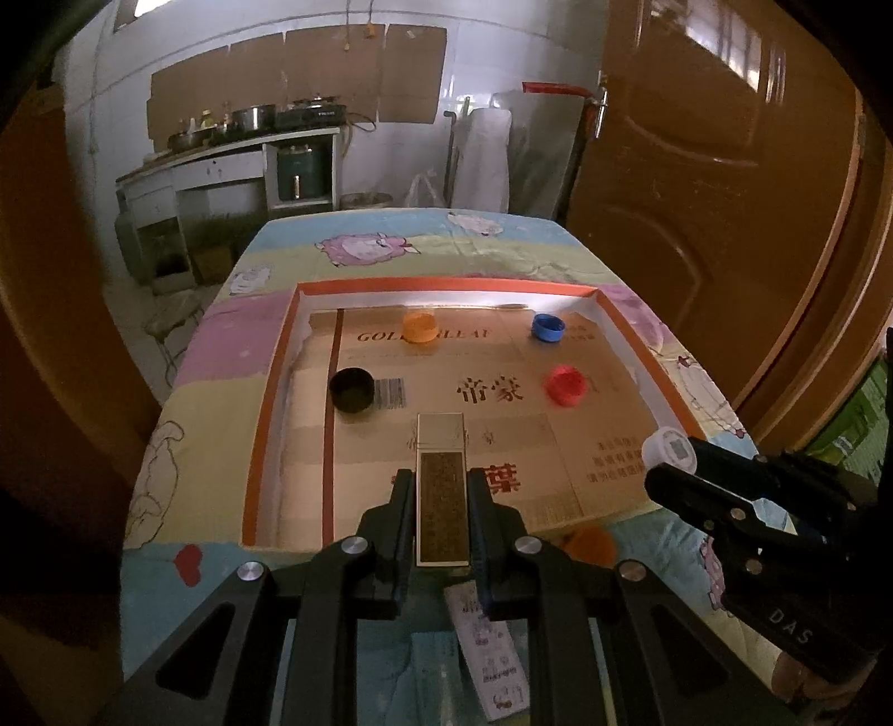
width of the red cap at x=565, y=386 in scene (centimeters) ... 3.1
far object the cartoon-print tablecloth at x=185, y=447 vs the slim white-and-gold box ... cartoon-print tablecloth
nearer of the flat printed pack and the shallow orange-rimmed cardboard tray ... flat printed pack
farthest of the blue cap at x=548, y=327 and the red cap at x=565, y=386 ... blue cap
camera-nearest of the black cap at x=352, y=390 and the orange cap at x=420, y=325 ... black cap
